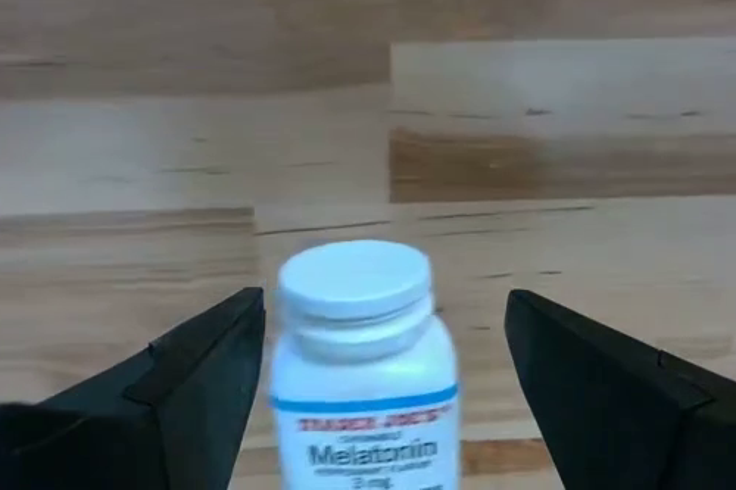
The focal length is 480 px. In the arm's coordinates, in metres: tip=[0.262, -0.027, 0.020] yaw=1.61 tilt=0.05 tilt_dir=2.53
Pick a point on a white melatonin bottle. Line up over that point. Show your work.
White melatonin bottle: pixel (361, 365)
Spot straight below the gripper: (393, 299)
Error right in the image ≈ -0.008 m
Error up in the image ≈ -0.017 m
Image right, in the arm's axes = (cos(yaw), sin(yaw)) = (cos(1.61), sin(1.61)) = (-0.039, 0.999)
Image up, in the arm's axes = (-sin(yaw), cos(yaw)) = (-0.999, -0.039)
Move = error right * image right + error up * image up = -0.008 * (-0.039, 0.999) + (-0.017) * (-0.999, -0.039) = (0.017, -0.007) m
New position = tip + move = (0.262, -0.027) + (0.017, -0.007) = (0.279, -0.034) m
Length of the move = sqrt(0.017^2 + (-0.007)^2) = 0.018 m
Already lined up (within 0.02 m)? 0.018 < 0.02, so yes
